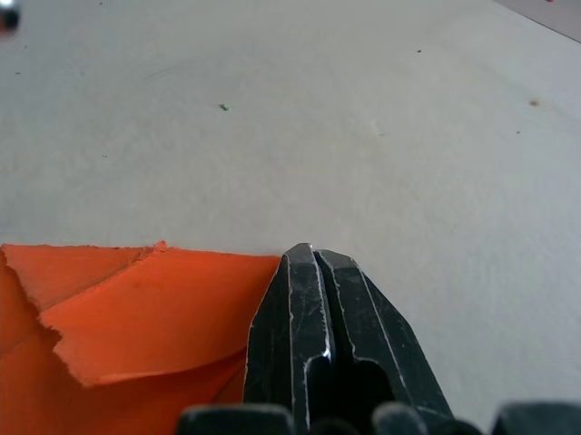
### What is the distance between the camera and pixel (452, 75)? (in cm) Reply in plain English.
Pixel (452, 75) lies at roughly 15.8 cm from the camera.

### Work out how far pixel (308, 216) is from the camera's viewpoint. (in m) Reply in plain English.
Measured from the camera, pixel (308, 216) is 0.117 m away.

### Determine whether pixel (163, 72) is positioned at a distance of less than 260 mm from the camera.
Yep

